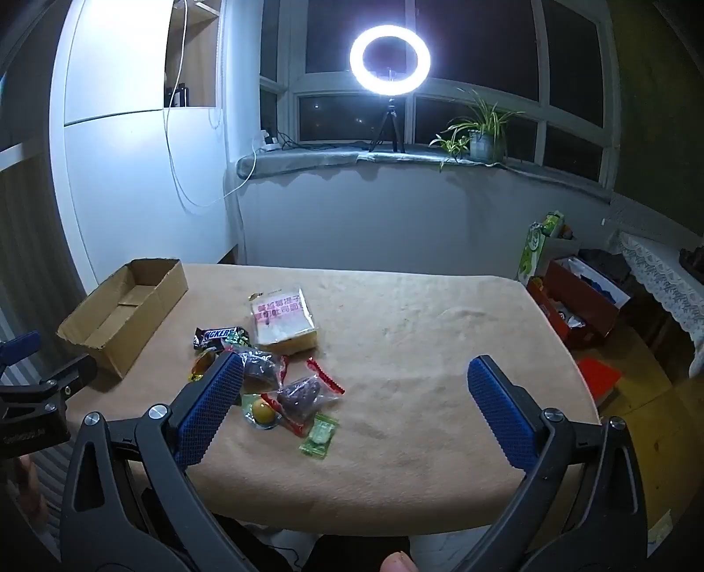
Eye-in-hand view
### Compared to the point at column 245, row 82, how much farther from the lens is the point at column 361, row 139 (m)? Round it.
0.66 m

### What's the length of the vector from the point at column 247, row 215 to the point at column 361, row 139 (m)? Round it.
0.92 m

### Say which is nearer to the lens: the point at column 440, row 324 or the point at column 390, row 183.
The point at column 440, row 324

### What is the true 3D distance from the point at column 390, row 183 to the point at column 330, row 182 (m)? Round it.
0.19 m

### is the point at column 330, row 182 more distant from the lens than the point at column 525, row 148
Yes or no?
No

